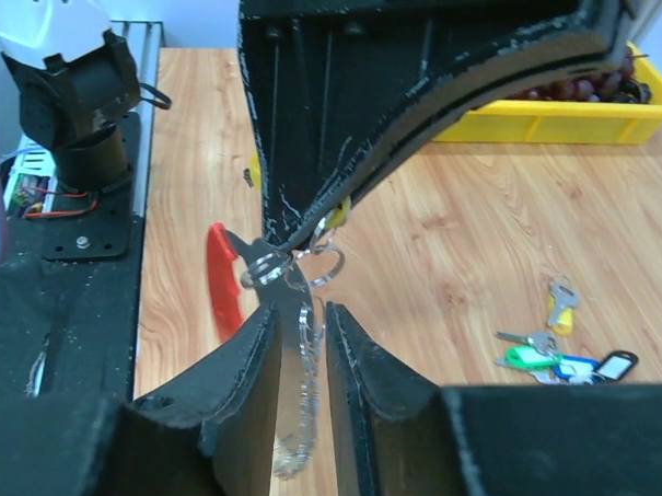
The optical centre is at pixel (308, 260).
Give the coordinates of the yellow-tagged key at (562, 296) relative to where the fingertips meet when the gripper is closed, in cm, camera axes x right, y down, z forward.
(24.2, 1.5, 28.3)
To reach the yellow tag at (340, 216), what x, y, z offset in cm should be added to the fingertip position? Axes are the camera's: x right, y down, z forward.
(1.7, -3.3, 1.3)
